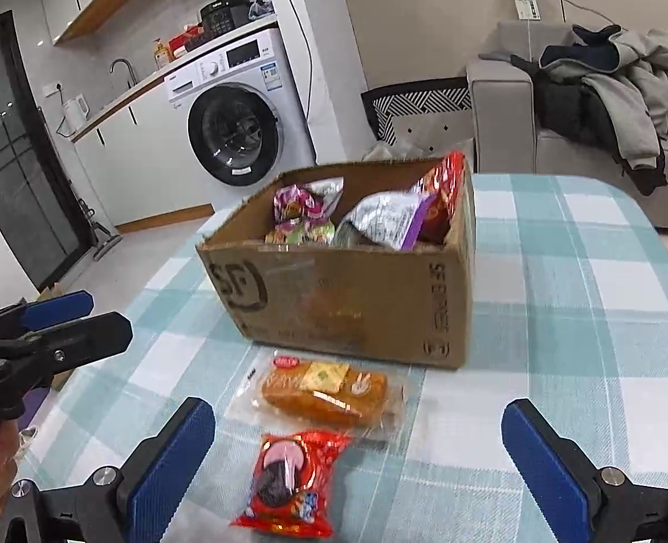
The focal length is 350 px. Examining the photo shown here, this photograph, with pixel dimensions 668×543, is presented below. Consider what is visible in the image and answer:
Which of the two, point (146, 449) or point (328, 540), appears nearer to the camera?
point (146, 449)

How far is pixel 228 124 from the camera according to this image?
1.487 metres

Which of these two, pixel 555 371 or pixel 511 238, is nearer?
pixel 555 371

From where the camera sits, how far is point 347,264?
20.7 centimetres

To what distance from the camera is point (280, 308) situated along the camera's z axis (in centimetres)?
26.0

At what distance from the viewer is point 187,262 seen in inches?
19.81

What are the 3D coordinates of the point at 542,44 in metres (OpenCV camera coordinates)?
(0.876, -1.030, 1.090)

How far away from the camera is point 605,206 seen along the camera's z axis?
34.3cm

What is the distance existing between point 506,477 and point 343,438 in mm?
104

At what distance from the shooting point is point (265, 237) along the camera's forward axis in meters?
0.333

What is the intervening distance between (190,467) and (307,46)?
4.519ft

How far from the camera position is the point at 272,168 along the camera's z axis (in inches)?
57.70

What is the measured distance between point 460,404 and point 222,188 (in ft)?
5.361

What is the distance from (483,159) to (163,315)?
98.2 centimetres

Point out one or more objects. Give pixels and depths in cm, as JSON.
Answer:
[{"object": "cardboard box", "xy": [342, 299], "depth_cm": 22.7}, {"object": "orange bread pack", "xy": [322, 393], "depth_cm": 21.1}, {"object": "red cookie pack", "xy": [294, 484], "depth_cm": 16.9}, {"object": "washing machine", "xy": [234, 128], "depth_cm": 150.0}]

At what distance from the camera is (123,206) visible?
214.7 centimetres

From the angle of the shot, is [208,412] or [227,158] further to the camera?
[227,158]

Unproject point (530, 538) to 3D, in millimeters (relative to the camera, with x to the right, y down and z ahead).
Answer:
(104, 141, 124)
